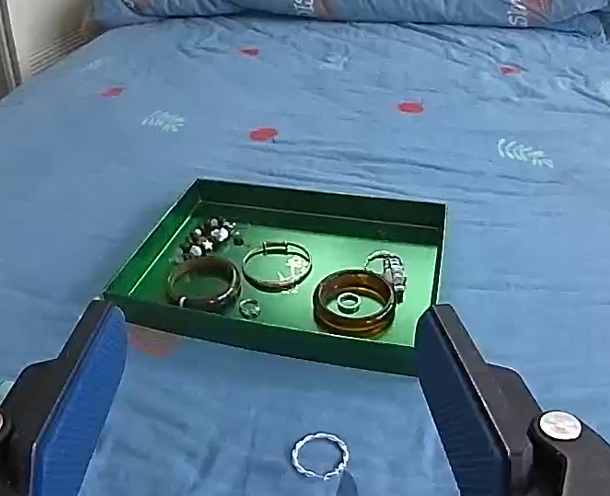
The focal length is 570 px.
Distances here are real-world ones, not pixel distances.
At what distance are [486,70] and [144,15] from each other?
95.3 cm

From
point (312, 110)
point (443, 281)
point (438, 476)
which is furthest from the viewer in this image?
point (312, 110)

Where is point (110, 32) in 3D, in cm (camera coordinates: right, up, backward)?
(-54.0, 58.9, -142.8)

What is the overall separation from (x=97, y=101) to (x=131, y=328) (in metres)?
0.64

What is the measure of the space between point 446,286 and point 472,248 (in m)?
0.07

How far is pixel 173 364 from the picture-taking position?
0.48 m

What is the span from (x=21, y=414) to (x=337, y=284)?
46.8 cm

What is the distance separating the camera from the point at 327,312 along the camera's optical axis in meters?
0.51

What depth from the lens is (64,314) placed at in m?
0.53

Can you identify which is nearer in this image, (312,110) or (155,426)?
(155,426)

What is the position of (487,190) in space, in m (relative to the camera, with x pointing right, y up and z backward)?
(0.231, 0.067, -0.691)

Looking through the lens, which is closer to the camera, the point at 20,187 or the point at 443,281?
the point at 443,281

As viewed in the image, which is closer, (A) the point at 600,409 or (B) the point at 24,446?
(B) the point at 24,446

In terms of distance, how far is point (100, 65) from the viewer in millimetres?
1186

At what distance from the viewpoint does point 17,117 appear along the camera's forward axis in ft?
3.18

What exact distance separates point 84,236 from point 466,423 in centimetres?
62.0

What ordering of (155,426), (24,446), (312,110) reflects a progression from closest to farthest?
(24,446) → (155,426) → (312,110)

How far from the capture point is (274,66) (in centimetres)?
109.9

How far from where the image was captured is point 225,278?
0.57m

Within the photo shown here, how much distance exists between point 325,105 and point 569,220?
0.47 meters

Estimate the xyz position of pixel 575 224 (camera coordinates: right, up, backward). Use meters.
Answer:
(0.321, 0.019, -0.620)

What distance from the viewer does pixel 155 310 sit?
498 mm

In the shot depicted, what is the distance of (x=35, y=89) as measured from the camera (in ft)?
3.58
